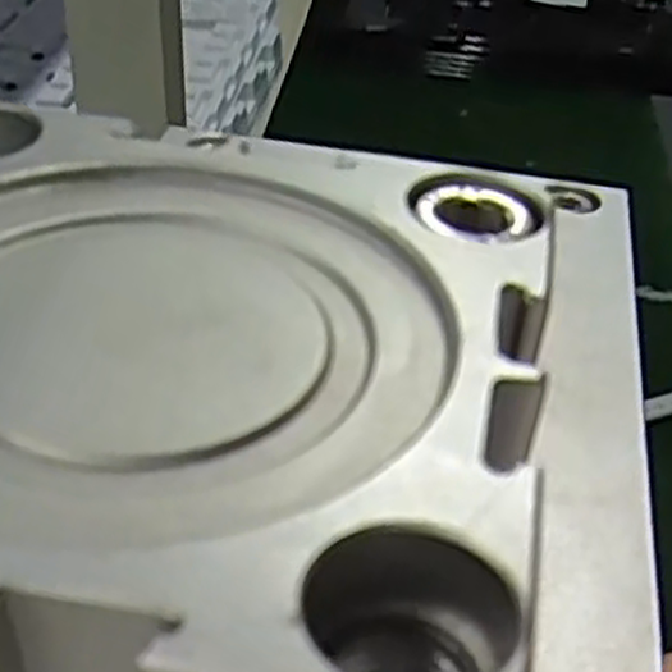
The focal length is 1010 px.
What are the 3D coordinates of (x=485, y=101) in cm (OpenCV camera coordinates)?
(12.7, -19.0, 88.6)

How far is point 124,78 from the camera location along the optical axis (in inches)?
18.32

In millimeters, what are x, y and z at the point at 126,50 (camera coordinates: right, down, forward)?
(-88, -117, 457)

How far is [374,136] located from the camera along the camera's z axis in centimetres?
88.5

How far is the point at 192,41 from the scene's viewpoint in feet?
2.56

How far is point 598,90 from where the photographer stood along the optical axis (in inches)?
34.81

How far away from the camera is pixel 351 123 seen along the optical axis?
2.947ft

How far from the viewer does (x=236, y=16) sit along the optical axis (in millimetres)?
832

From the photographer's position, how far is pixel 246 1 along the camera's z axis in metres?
0.85

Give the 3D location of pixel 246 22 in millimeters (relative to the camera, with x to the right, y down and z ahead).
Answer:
(-67, -233, 825)

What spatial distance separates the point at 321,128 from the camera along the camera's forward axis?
90.3 cm

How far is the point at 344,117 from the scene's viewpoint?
893 mm

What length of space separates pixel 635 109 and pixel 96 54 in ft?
1.83
